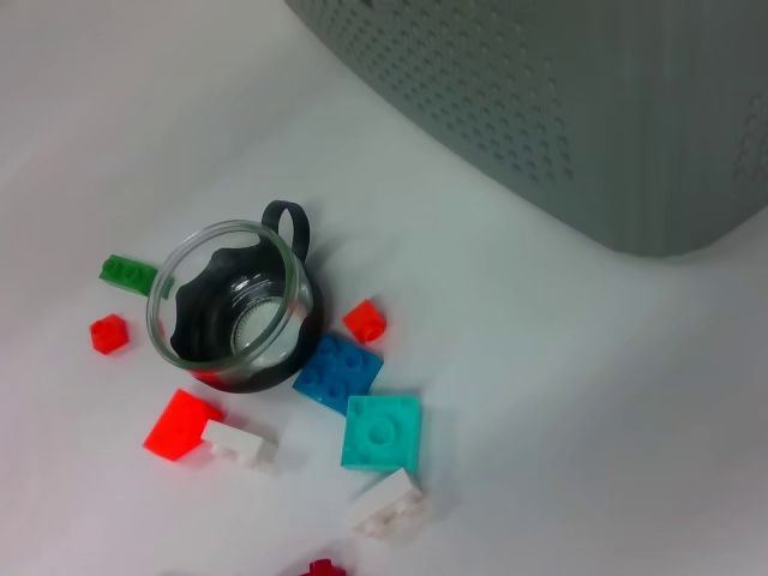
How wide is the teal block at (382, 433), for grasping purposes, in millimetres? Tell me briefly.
Measured across, the teal block at (382, 433) comes to 34 mm.
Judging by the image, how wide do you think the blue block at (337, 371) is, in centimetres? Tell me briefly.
In reality, the blue block at (337, 371) is 3 cm wide.
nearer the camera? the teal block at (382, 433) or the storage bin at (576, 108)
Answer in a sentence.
Between the teal block at (382, 433) and the storage bin at (576, 108), the one more in the foreground is the storage bin.
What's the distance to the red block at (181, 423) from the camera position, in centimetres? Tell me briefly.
The depth of the red block at (181, 423) is 35 cm.
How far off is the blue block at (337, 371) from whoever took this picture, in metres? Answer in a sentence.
Along the camera's viewing axis, the blue block at (337, 371) is 0.33 m out.
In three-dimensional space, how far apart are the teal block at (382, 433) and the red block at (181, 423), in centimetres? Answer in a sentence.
Going straight from the teal block at (382, 433) to the red block at (181, 423) covers 10 cm.
